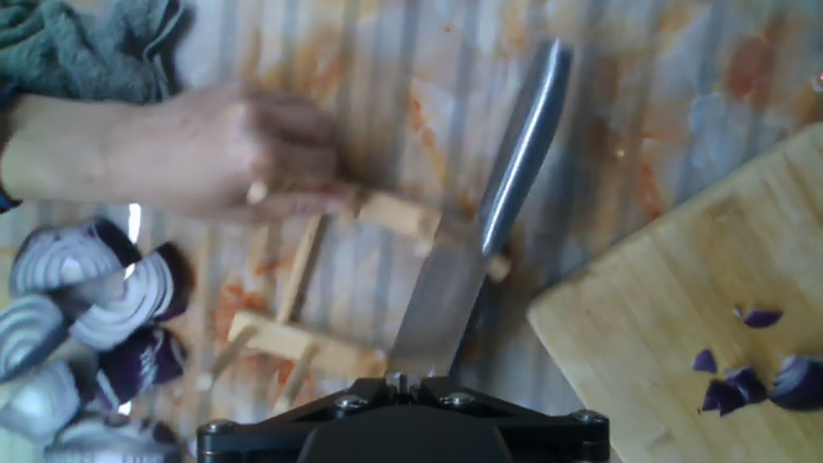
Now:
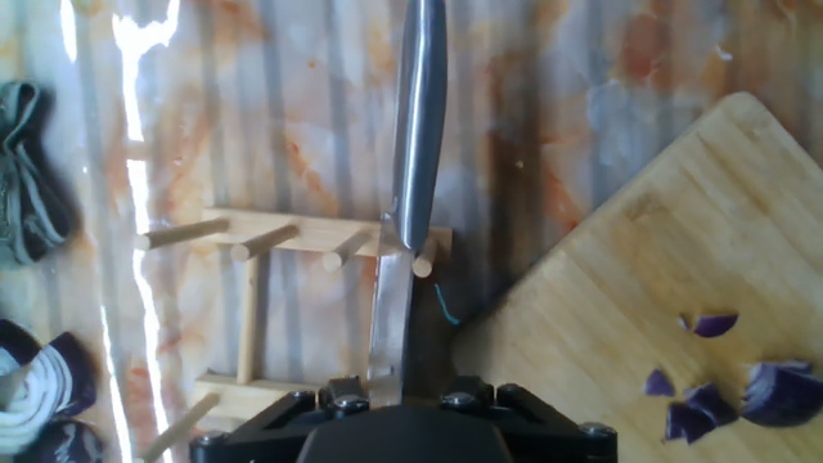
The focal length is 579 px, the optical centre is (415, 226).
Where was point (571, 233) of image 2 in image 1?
[655, 221]
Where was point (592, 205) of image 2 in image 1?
[675, 200]
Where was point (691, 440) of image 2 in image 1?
[723, 413]
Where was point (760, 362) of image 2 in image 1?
[794, 354]
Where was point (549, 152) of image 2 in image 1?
[648, 146]
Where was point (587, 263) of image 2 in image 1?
[666, 250]
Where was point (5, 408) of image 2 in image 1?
[104, 305]
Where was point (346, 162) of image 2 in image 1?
[463, 125]
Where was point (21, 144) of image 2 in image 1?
[158, 55]
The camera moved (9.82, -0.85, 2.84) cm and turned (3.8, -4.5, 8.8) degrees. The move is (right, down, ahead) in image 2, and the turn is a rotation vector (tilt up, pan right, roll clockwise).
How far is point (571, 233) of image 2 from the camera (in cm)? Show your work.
Same point in image 1: (655, 221)
Lens distortion: small
Without the rotation = (655, 221) rotated by (-3.8, 4.5, -8.8) degrees = (709, 218)
Parallax in x = 709 - 571 = 138 px
Pixels from centre = 709 - 415 = 294 px
Depth = (focal length · move right - pixels from centre · move ahead) / parallax = (579 · 9.82 - 294 · 2.84) / 138 = (5685.78 - 834.96) / 138 = 4850.82 / 138 = 35.2 cm
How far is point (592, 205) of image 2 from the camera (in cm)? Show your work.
Same point in image 1: (675, 200)
Lens distortion: small
Without the rotation = (675, 200) rotated by (-3.8, 4.5, -8.8) degrees = (726, 194)
Parallax in x = 726 - 592 = 134 px
Pixels from centre = 726 - 415 = 311 px
Depth = (focal length · move right - pixels from centre · move ahead) / parallax = (579 · 9.82 - 311 · 2.84) / 134 = (5685.78 - 883.24) / 134 = 4802.54 / 134 = 35.8 cm
